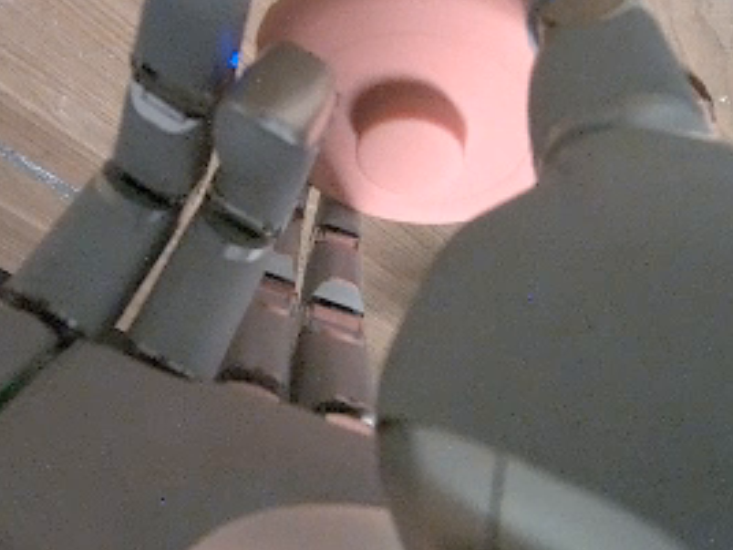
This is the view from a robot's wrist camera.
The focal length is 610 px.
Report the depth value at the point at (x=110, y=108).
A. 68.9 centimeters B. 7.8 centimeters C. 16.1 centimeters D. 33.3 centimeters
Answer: D. 33.3 centimeters
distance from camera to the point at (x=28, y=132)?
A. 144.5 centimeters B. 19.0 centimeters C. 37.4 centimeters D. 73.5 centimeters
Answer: C. 37.4 centimeters
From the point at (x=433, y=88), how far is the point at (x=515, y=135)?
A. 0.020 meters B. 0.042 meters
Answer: A. 0.020 meters
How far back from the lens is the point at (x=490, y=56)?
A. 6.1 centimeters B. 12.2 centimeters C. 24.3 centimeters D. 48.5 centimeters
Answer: B. 12.2 centimeters
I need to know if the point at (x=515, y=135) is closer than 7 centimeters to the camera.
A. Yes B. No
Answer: B. No
